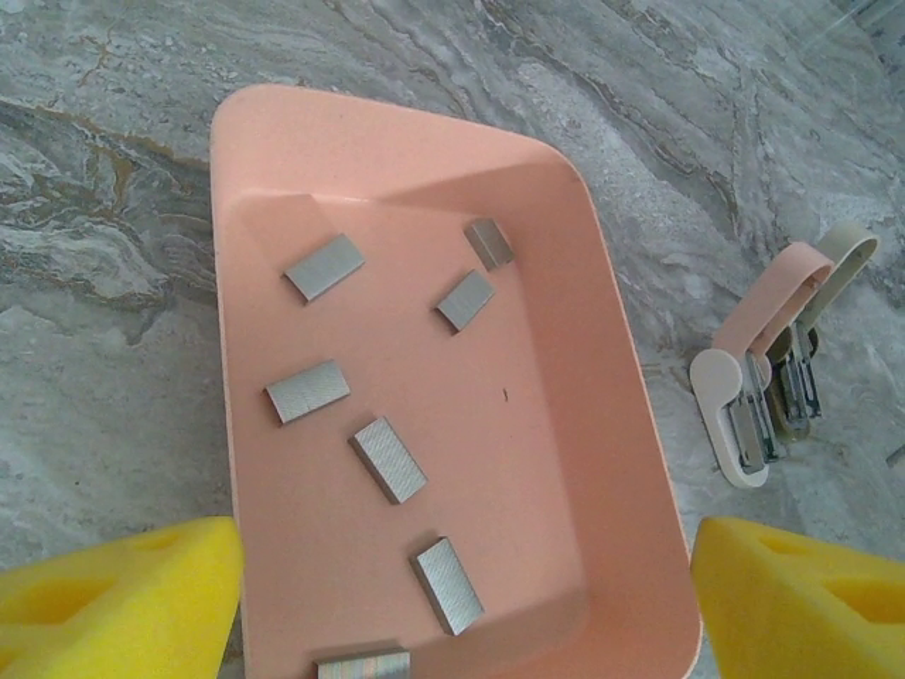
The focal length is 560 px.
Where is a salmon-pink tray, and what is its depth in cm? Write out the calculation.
Location: (424, 156)
Edges: (226, 400), (640, 368)
Apparent size = √((640 − 226)² + (400 − 368)²) = 415 px
Actual size ≈ 13.1 cm
Depth = focal length × actual size ÷ apparent size = 560 × 13.1 ÷ 415 = 17.7 cm
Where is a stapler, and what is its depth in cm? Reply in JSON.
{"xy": [777, 297], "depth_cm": 23.2}
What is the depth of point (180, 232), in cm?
17.2
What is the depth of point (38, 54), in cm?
16.8
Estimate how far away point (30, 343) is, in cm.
14.3
